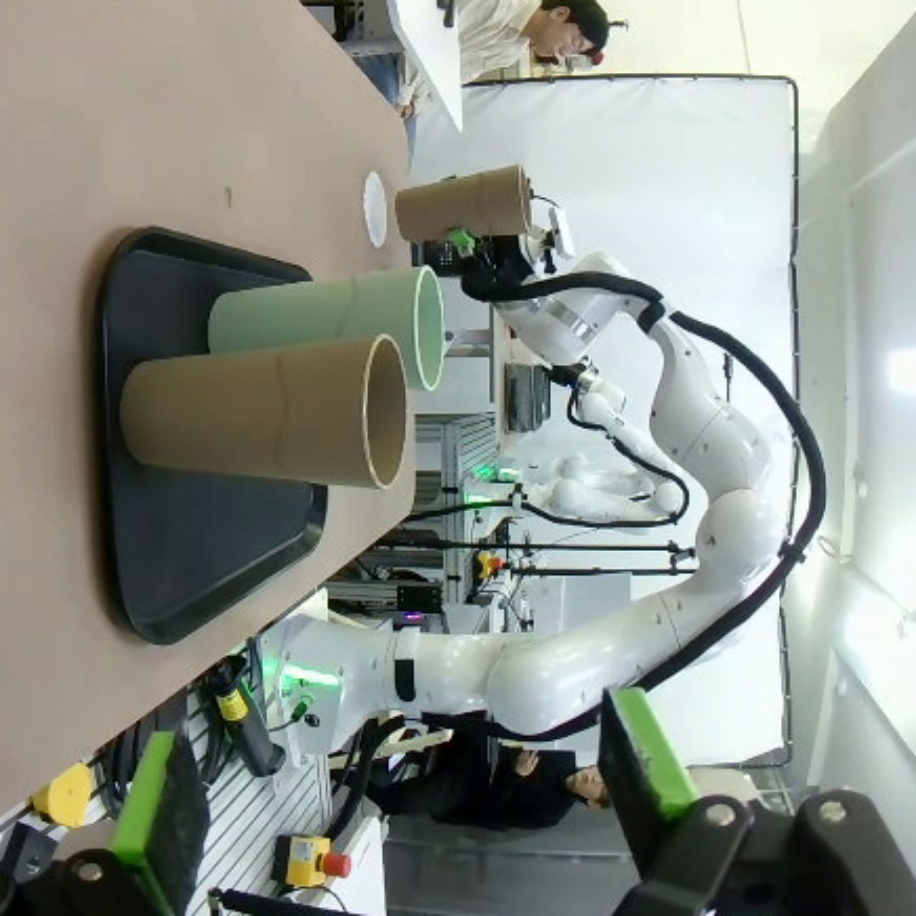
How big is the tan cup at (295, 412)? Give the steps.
Real span ≈ 16.9 cm
Opposite edges: (120, 412), (406, 412)
Apparent span = 406 − 120 = 286 px
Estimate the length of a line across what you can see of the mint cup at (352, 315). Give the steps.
Real span ≈ 15.7 cm
Opposite edges: (227, 293), (442, 331)
Apparent span = √((442 − 227)² + (331 − 293)²) = 218 px
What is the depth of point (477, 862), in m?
2.994
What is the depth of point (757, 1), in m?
3.332
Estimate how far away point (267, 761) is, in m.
0.844
